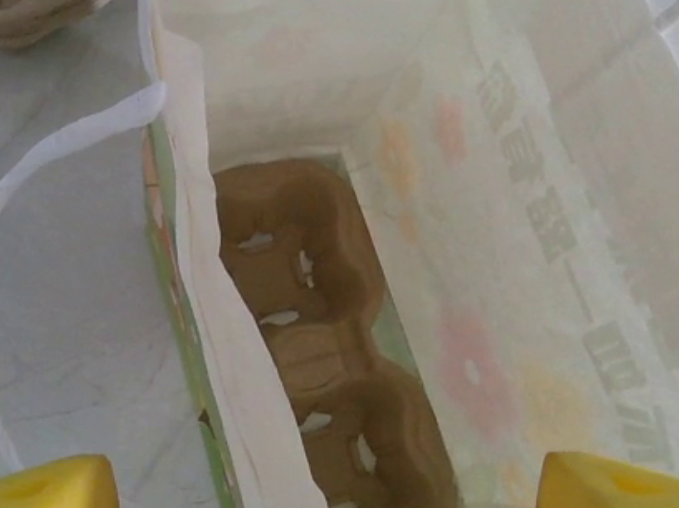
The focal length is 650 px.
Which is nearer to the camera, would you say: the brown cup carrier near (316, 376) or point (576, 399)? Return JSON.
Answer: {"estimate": "point (576, 399)"}
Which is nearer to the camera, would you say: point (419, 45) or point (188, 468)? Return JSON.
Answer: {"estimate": "point (419, 45)"}
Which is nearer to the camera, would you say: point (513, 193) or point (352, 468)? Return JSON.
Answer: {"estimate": "point (513, 193)"}
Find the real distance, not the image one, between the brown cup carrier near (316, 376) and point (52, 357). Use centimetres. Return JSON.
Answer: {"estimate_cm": 13.8}
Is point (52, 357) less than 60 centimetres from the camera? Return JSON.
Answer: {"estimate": true}
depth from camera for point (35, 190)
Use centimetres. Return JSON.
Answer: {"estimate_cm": 35.7}
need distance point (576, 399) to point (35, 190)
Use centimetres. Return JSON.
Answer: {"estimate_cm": 29.6}
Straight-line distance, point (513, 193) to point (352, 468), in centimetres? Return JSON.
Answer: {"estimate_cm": 18.1}
